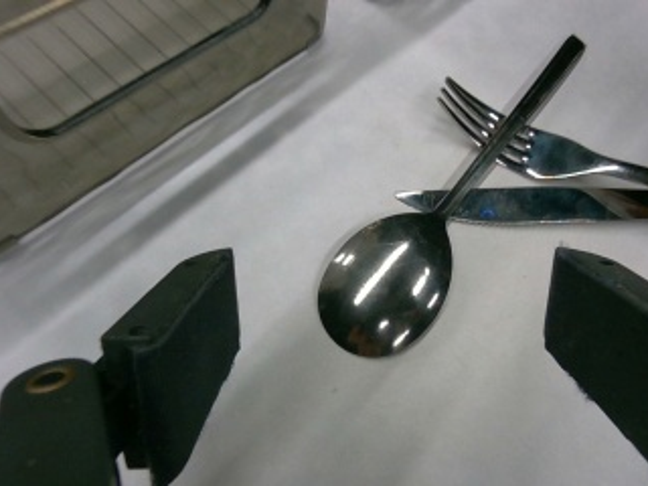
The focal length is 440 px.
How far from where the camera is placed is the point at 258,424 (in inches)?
4.90

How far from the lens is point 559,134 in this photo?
176mm

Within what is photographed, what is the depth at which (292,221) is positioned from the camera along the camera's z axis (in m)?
0.150

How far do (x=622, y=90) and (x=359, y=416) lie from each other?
0.607 feet

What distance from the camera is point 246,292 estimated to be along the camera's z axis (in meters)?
0.139

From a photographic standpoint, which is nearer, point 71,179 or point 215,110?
point 71,179

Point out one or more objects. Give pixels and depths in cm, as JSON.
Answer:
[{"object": "fork", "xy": [539, 152], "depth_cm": 16.8}, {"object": "knife", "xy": [525, 203], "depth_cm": 15.7}, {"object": "spoon bowl", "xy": [385, 284], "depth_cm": 14.3}]

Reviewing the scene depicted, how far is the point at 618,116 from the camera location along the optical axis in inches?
7.20

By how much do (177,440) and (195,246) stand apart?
0.080m

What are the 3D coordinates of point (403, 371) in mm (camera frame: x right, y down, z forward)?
(25, 39, 133)

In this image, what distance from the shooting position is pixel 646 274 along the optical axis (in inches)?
6.02

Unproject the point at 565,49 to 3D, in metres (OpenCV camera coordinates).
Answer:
(0.111, -0.089, 0.192)

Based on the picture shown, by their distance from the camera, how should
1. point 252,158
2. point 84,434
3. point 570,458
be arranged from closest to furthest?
point 84,434 < point 570,458 < point 252,158

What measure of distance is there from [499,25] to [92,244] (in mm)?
192

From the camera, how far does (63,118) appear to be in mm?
118

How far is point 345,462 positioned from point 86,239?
0.103 metres

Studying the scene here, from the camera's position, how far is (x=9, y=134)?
0.110 metres

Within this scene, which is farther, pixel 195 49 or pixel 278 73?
pixel 278 73
